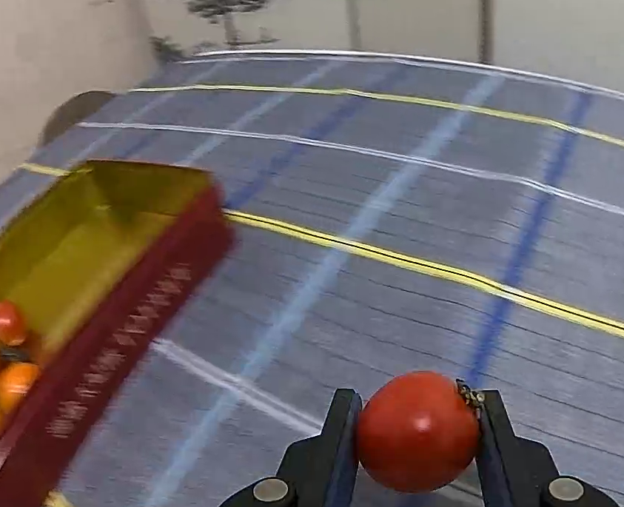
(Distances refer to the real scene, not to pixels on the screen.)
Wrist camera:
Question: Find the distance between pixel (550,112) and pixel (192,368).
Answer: 371 mm

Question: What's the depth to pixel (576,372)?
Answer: 177 mm

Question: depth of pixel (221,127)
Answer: 460 mm

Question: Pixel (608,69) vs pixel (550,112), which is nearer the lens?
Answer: pixel (550,112)

